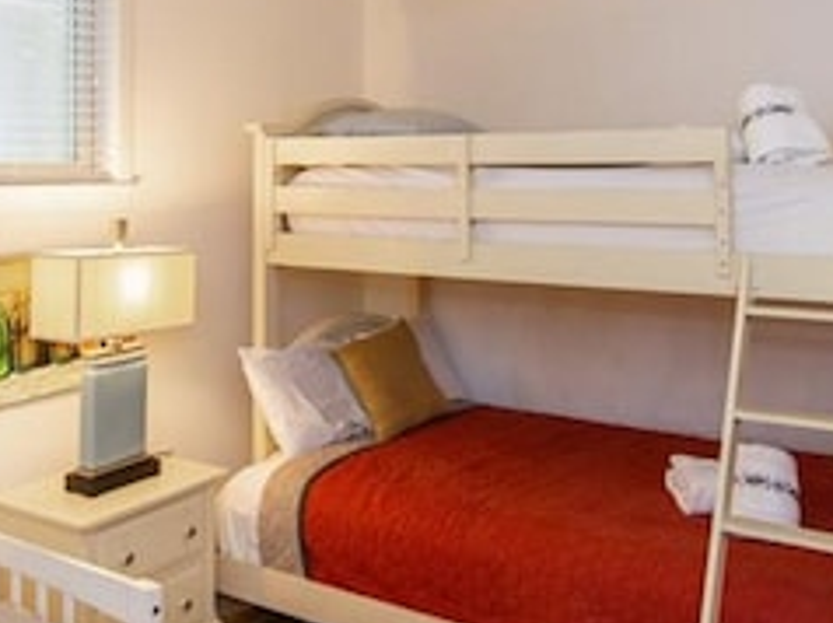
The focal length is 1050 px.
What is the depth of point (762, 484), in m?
2.80
